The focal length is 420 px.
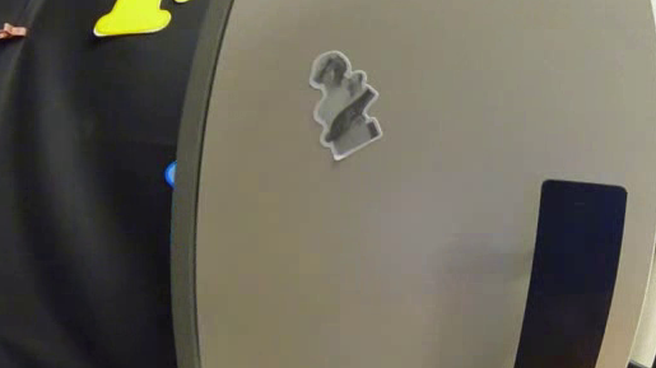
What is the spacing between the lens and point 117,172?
0.75 meters

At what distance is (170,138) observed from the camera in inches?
30.03

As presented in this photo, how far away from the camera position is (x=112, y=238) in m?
0.75

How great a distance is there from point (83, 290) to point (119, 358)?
18.2 centimetres

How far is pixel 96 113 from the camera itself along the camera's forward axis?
0.75m

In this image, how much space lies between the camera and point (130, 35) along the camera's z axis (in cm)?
76.6

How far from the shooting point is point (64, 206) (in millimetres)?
737

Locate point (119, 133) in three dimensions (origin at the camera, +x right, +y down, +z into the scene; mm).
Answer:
(-432, -127, 756)

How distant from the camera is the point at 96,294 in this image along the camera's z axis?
73.9cm

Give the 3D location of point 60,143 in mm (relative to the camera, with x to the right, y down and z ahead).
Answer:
(-581, -116, 738)

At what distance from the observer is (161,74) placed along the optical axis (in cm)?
76.8

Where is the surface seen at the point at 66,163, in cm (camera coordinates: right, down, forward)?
(-56.0, -6.6, 74.0)

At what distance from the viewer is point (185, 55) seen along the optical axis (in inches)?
30.44
